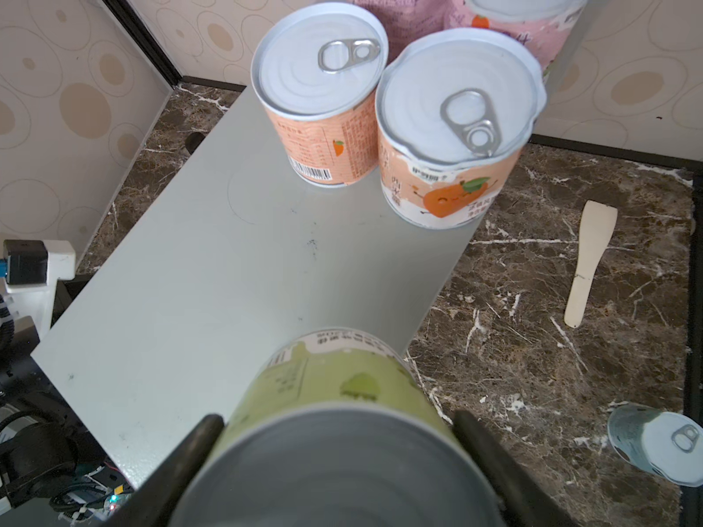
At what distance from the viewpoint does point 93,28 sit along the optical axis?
0.602 metres

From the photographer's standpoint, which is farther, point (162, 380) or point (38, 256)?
point (38, 256)

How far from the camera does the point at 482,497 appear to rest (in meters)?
0.070

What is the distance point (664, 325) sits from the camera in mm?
472

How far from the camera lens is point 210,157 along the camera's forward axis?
0.226 meters

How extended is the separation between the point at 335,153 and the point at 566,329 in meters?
0.495

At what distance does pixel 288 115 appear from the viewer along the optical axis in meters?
0.149

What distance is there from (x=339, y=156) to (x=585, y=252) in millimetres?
523

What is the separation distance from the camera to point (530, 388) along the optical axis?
0.468m

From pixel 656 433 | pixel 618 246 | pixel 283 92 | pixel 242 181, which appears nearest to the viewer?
pixel 283 92

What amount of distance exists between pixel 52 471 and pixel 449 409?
1.915 ft

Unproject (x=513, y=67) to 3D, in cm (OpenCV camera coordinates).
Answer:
(7.5, -8.5, 14.0)

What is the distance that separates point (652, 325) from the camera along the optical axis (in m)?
0.474

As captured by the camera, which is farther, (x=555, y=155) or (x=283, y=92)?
(x=555, y=155)

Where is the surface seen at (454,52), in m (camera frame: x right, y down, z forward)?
(0.050, -0.098, 0.148)

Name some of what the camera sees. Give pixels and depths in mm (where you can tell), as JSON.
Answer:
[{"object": "wooden spatula", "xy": [586, 260], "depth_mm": 509}, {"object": "green can", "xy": [328, 411]}]

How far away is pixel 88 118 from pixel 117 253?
0.664m

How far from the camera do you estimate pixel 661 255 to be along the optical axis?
0.500 m
